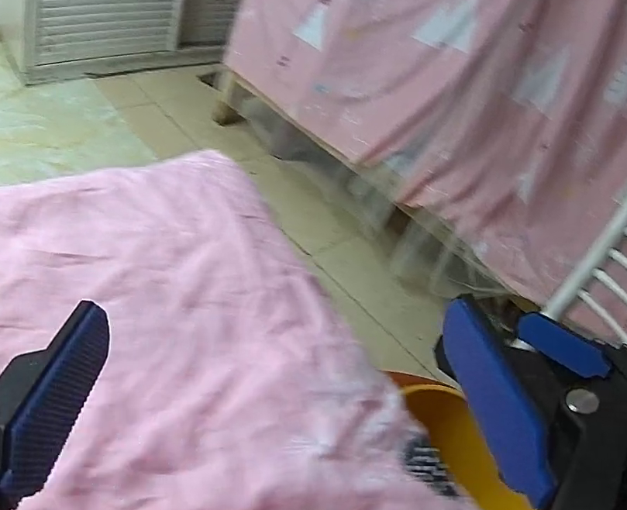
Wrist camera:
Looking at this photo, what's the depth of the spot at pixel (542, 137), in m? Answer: The depth is 1.191 meters.
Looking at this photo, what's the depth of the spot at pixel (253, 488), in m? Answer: The depth is 0.211 meters.
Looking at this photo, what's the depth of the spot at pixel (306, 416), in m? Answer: The depth is 0.249 meters.
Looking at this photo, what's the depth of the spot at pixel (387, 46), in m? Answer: The depth is 1.317 meters.
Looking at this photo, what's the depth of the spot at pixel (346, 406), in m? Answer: The depth is 0.261 meters.
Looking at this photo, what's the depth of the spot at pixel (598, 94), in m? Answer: The depth is 1.063 meters.
